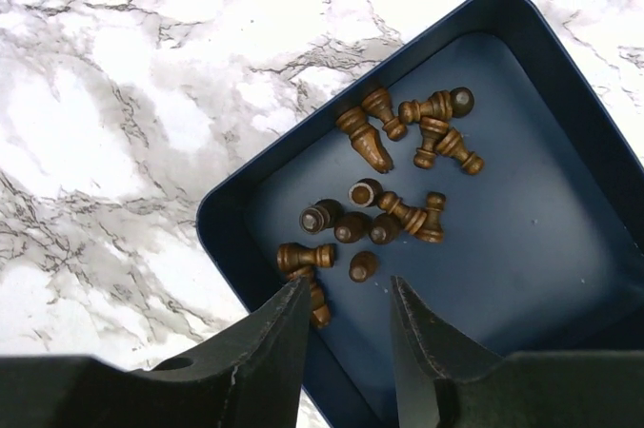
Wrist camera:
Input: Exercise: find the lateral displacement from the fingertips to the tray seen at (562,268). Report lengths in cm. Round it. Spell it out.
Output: right by twelve centimetres
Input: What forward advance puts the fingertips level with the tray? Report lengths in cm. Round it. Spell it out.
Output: five centimetres
